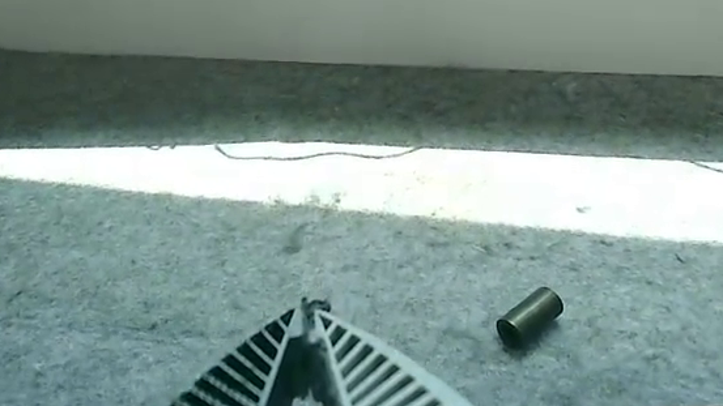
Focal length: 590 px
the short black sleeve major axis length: 4 centimeters.
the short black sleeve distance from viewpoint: 31 centimeters.
